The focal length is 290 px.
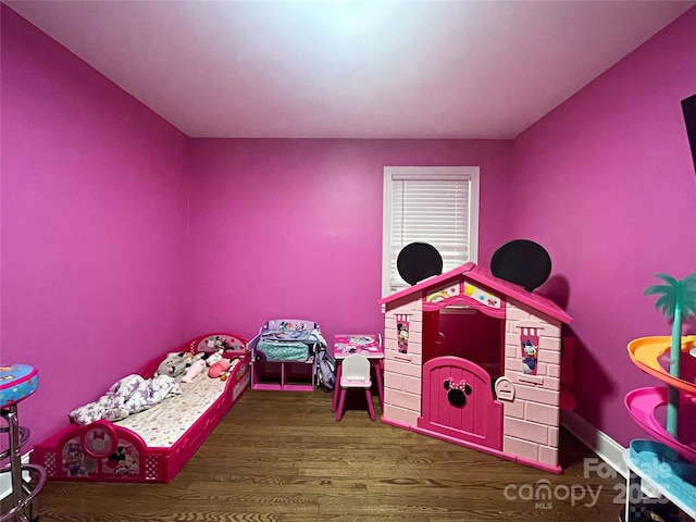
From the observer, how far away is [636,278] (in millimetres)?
1611

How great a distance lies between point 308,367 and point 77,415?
1.73 meters

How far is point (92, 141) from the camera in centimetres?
190

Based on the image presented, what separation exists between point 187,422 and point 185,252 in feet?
5.54

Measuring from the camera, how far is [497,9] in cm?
135

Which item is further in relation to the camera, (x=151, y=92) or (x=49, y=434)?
(x=151, y=92)

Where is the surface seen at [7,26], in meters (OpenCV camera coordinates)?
(-1.70, -1.17, 1.44)

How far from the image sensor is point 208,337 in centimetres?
294

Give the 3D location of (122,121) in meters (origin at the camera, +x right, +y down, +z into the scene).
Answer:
(-1.67, -1.04, 2.14)

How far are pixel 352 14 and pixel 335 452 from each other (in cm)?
247

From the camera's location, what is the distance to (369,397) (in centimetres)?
224

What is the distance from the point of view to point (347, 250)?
2967 mm

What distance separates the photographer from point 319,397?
8.52ft

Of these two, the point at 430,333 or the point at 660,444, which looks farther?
the point at 430,333

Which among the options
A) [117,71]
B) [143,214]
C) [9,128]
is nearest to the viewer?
[9,128]

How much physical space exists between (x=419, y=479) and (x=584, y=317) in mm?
1521

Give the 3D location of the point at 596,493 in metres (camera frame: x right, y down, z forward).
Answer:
(1.35, 1.26, 1.57)

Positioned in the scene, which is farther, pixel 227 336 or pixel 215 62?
pixel 227 336

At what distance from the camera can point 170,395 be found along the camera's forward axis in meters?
2.24

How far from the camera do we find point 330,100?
7.14 feet

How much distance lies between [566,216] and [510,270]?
0.59 meters

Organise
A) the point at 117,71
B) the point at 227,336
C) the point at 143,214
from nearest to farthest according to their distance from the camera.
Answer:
the point at 117,71
the point at 143,214
the point at 227,336

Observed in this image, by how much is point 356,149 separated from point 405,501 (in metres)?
2.77
